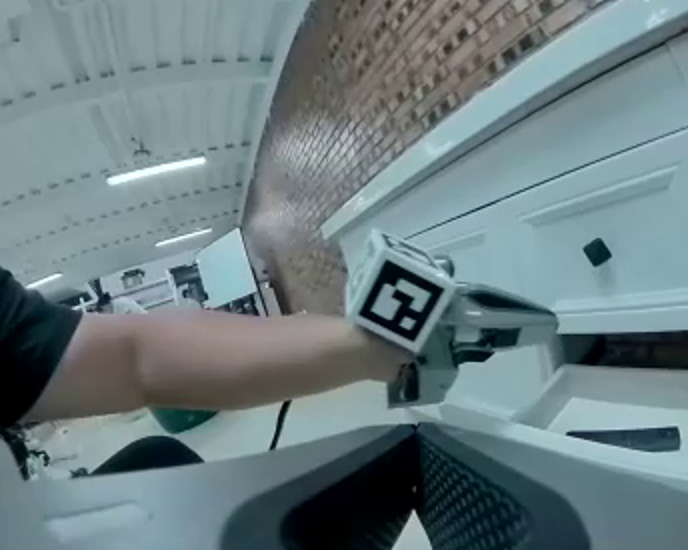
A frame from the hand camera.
**Question:** How far away does the spot at (x=375, y=99) sit from the point where this was shot? No need to be exact. Tell me briefly.
**Answer:** About 1.40 m from the camera.

**Question:** Is the spot at (x=531, y=245) more than 0.77 m from where the picture was taken?
**Answer:** no

**Question:** Which sits further from the lens, the spot at (x=377, y=287) or the spot at (x=169, y=241)? Answer in a sentence.
**Answer:** The spot at (x=169, y=241) is further away.

**Question:** For this image, determine the depth of the spot at (x=513, y=399). No need to be exact. Answer in a sentence.
**Answer:** It's about 0.49 m away.

**Question:** What's the distance to the spot at (x=433, y=5) from the camera position? No need to be exact. Tell me briefly.
**Answer:** Around 0.90 m.

**Question:** Distance of the spot at (x=603, y=271) from the lens? No need to be exact. Tell me briefly.
**Answer:** Somewhere near 0.29 m.

